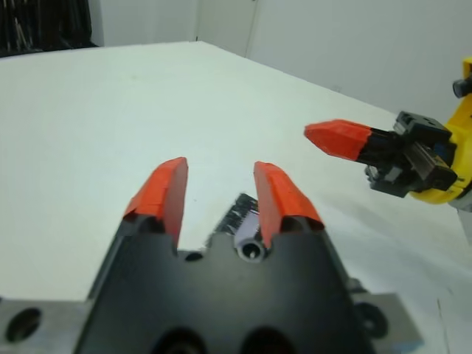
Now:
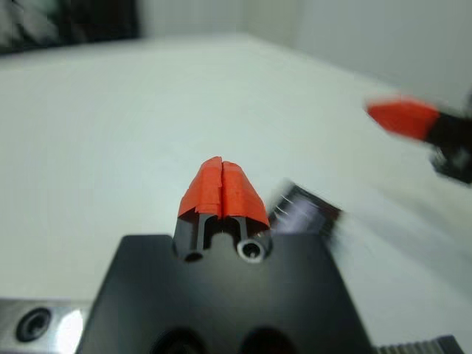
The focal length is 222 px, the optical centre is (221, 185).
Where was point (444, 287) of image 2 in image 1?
[386, 289]
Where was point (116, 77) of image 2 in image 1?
[57, 91]
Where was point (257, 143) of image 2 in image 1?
[212, 159]
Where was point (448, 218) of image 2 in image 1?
[387, 220]
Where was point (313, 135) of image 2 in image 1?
[266, 147]
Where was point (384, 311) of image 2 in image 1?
hidden
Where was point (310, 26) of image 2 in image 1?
[260, 35]
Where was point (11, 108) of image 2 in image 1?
out of view
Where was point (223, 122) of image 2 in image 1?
[177, 137]
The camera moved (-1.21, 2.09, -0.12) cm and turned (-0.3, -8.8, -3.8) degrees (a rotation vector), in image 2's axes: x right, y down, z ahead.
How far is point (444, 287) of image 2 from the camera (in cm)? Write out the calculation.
Same point in image 1: (386, 289)
Lens distortion: too large to triangulate
Depth: about 18.4 cm
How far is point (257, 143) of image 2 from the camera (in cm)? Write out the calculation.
Same point in image 1: (212, 159)
Lens distortion: small
Without the rotation = (212, 159) rotated by (0.3, 8.8, 3.8) degrees = (248, 158)
Parallax in y = 158 - 143 = 15 px
Pixels from centre = 158 - 185 = -27 px
Depth = (focal length * move down - pixels from centre * move ahead) / parallax = (222 * 2.09 - (-27) * (-0.12)) / 15 = (463.98 - 3.24) / 15 = 460.74 / 15 = 30.7 cm
